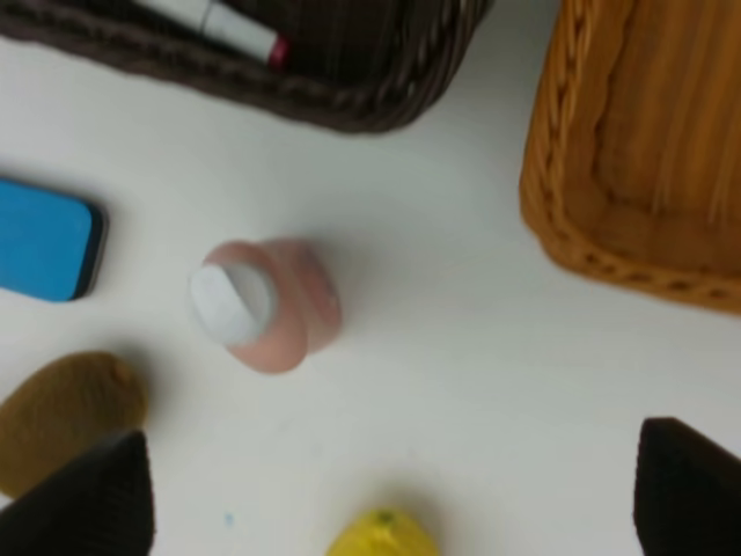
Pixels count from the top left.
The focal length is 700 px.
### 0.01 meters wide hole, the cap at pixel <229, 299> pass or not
Nope

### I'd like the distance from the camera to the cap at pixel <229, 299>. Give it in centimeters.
22.5 centimeters

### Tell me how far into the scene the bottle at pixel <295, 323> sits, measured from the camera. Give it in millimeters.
252 millimeters

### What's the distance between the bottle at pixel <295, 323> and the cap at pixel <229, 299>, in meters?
0.034 meters

